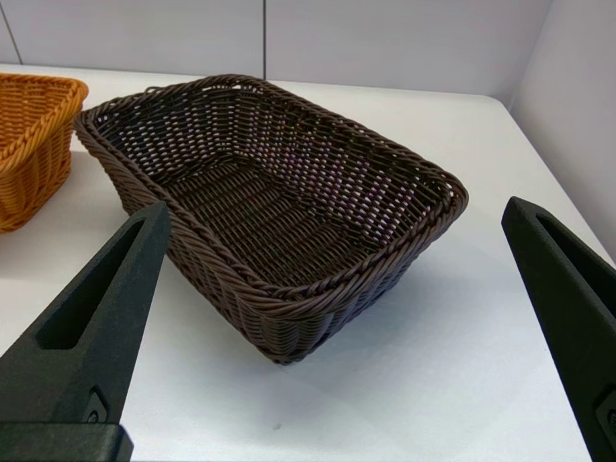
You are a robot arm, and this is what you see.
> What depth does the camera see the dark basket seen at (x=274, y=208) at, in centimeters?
The camera is 41 centimeters from the dark basket seen at (x=274, y=208).
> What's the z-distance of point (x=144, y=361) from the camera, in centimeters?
Around 28 centimeters.
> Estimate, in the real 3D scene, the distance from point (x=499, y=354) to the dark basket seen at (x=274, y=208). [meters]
I get 0.22 meters.
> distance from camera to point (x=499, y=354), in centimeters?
I'd estimate 30 centimeters.
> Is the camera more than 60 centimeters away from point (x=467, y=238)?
No.
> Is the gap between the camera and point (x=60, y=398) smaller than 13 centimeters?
Yes.
